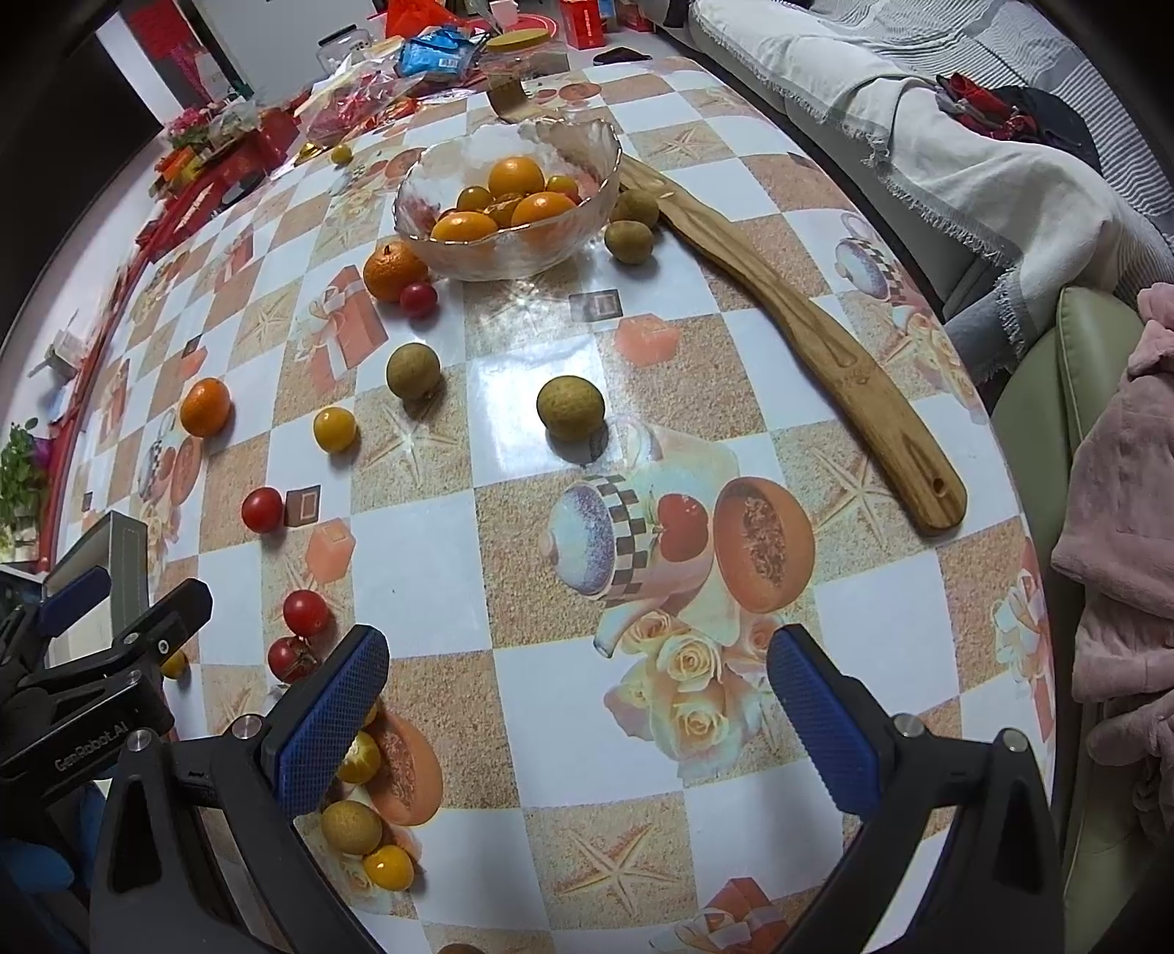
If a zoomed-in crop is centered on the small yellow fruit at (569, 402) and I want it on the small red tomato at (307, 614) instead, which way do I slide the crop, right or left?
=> left
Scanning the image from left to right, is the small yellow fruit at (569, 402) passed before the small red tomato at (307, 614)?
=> no
